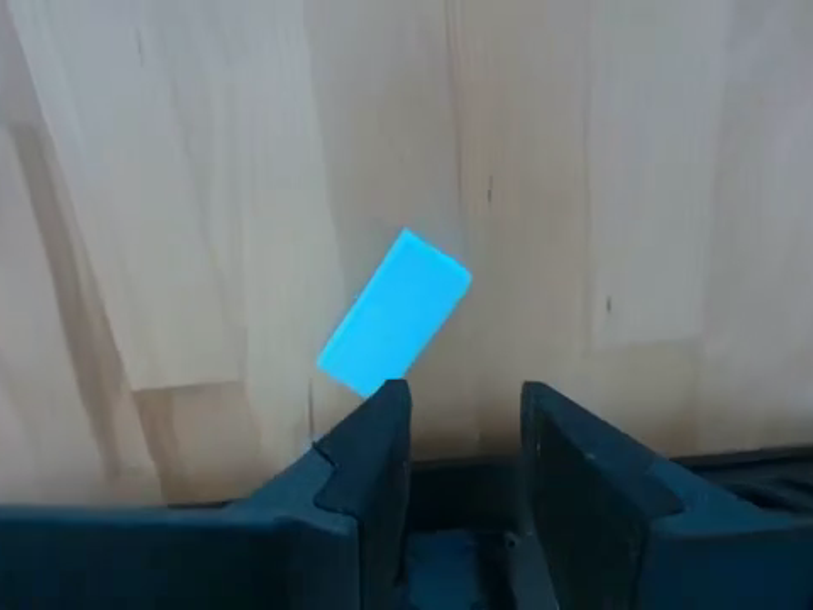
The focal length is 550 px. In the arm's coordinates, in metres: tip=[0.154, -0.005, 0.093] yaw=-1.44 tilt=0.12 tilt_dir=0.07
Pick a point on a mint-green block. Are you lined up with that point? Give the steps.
Mint-green block: pixel (393, 314)
Spot straight below the gripper: (442, 302)
Gap right in the picture ≈ -0.018 m
Gap up in the picture ≈ -0.005 m
Picture right, in the arm's axes = (cos(yaw), sin(yaw)) = (cos(-1.44), sin(-1.44)) = (0.130, -0.991)
Picture up, in the arm's axes = (-sin(yaw), cos(yaw)) = (0.991, 0.130)
Move = gap right × picture right + gap up × picture up = -0.018 × (0.130, -0.991) + (-0.005) × (0.991, 0.130) = (-0.007, 0.017) m
Target = tip + move = (0.154, -0.005) + (-0.007, 0.017) = (0.147, 0.012) m
Distance to move = √((-0.007)² + 0.017²) = 0.018 m
Lined up (within 0.02 m)? 0.018 < 0.02, so yes
